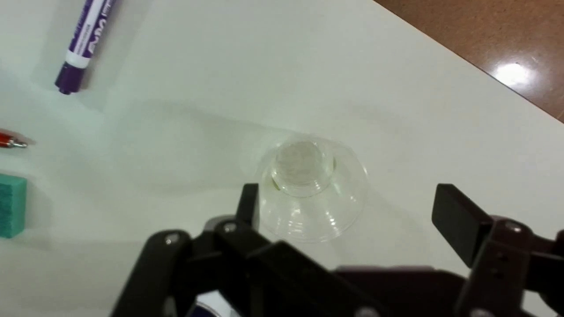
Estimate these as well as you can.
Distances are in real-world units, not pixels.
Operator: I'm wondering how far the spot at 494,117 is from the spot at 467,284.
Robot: 31.1 centimeters
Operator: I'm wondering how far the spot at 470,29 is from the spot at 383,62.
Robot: 92.2 centimeters
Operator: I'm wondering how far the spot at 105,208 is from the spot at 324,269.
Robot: 31.3 centimeters
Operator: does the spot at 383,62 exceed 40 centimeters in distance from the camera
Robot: No
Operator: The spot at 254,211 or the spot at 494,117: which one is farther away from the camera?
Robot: The spot at 494,117
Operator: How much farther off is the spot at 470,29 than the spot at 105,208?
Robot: 68.3 centimeters
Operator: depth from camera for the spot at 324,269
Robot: 8.9 centimeters
